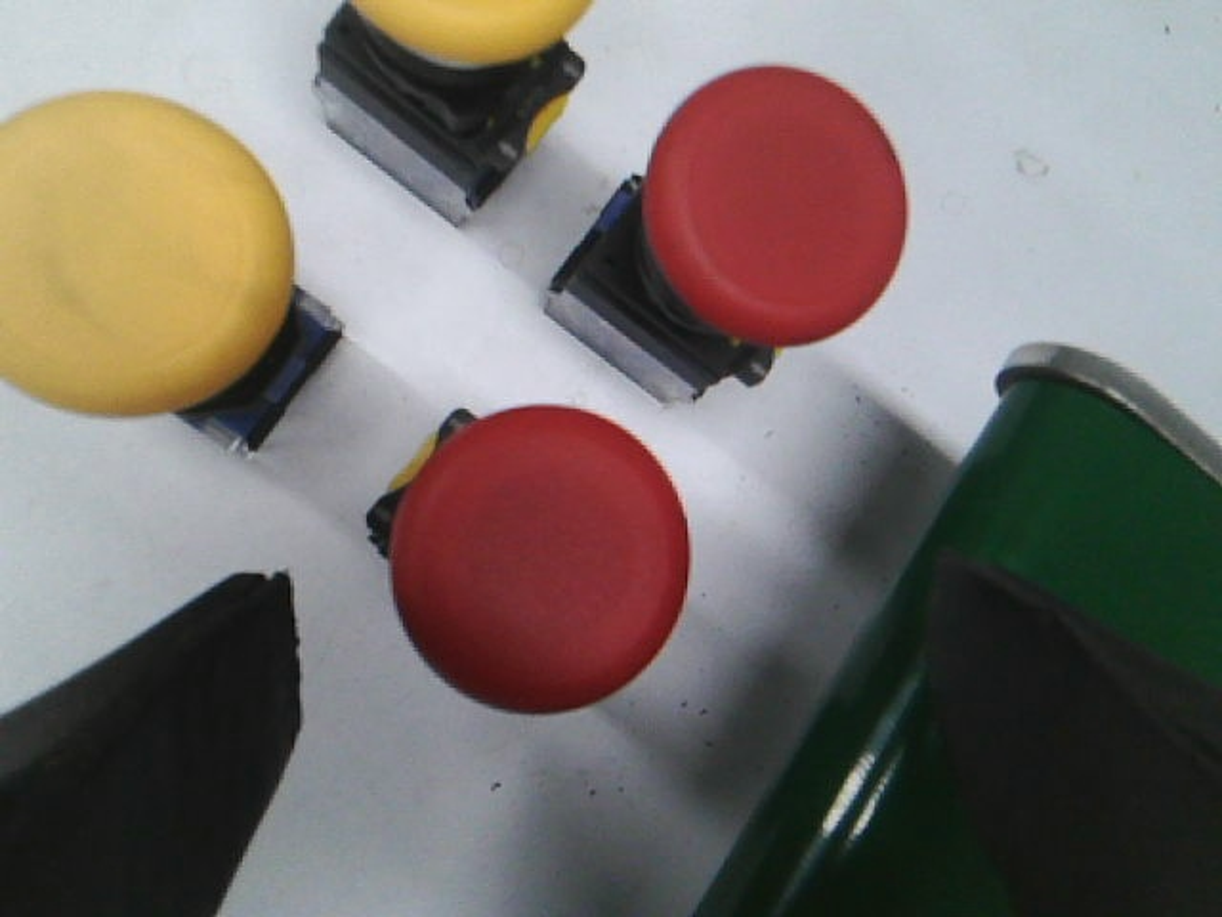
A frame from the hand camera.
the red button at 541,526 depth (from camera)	11.7 centimeters
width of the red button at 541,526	3.8 centimeters
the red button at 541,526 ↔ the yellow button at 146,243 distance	5.7 centimeters
